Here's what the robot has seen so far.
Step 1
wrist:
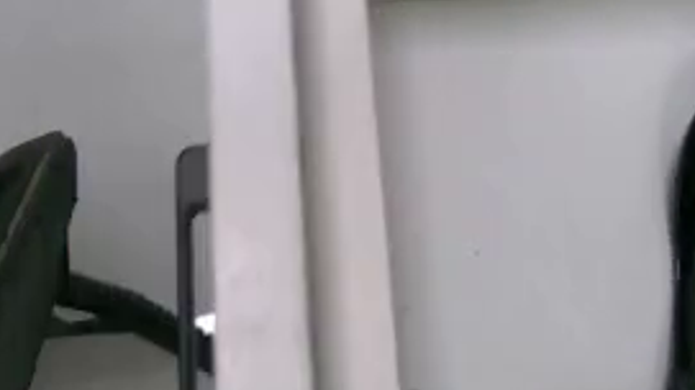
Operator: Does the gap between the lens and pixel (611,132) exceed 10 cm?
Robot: Yes
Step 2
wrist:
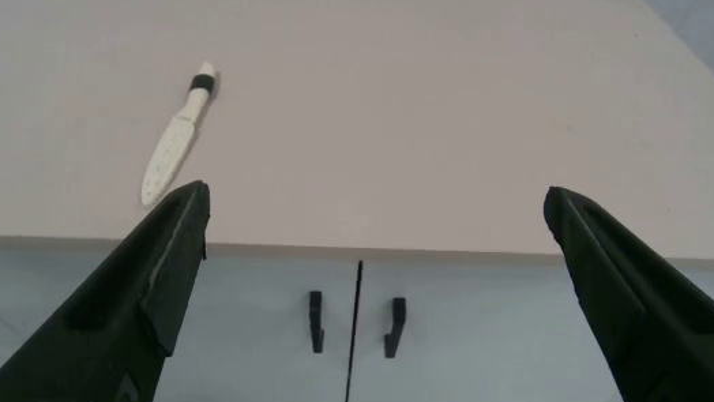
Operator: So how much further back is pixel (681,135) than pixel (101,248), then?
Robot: Looks like 13.6 cm.
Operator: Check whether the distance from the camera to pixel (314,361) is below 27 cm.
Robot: No
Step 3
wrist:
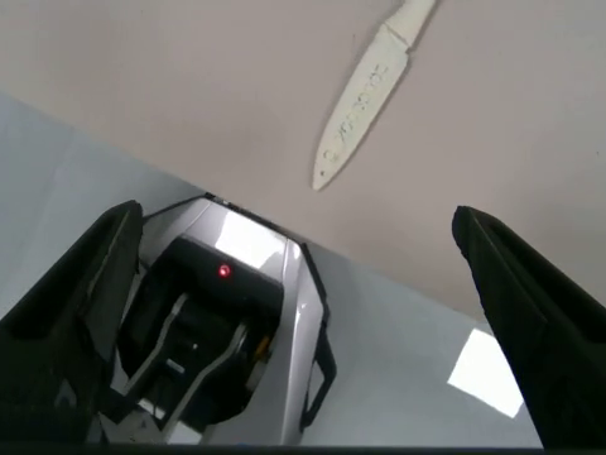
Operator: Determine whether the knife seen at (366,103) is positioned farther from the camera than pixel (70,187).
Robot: No
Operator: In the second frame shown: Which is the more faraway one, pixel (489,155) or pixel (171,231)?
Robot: Pixel (489,155) is further away.
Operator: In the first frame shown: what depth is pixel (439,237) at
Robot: Maybe 33.9 cm.
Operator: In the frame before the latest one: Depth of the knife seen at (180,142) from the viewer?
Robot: Roughly 41.8 cm from the viewpoint.
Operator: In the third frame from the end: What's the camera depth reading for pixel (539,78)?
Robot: The camera is 35.9 cm from pixel (539,78).
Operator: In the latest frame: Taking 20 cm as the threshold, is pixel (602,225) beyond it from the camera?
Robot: Yes
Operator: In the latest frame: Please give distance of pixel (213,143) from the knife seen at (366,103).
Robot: It's about 11.6 cm.
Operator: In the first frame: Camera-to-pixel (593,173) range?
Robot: Looks like 34.7 cm.
